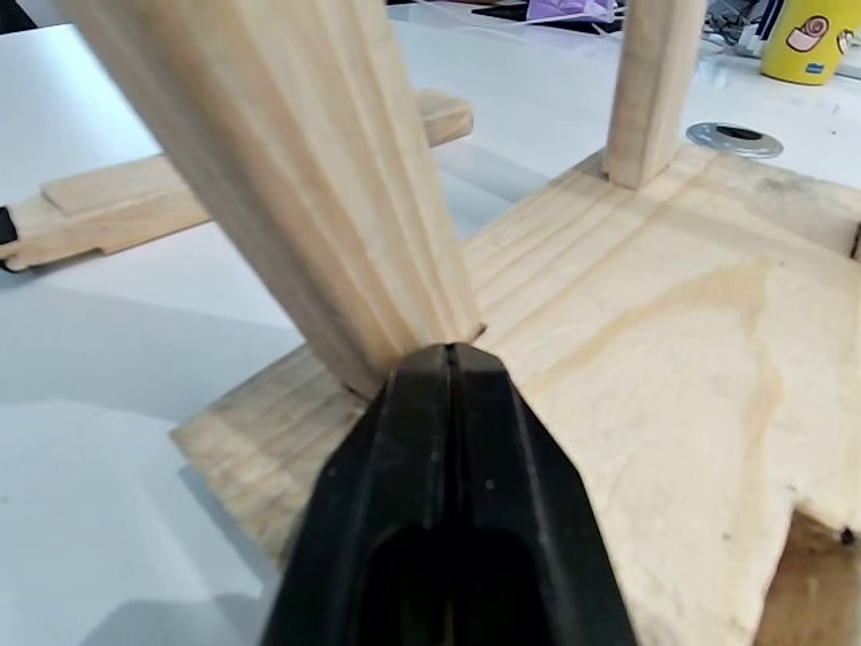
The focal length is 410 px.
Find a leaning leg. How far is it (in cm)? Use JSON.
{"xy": [297, 175], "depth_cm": 6.8}
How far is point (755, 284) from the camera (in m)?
0.134
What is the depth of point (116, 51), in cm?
6.2
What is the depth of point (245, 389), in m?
0.107
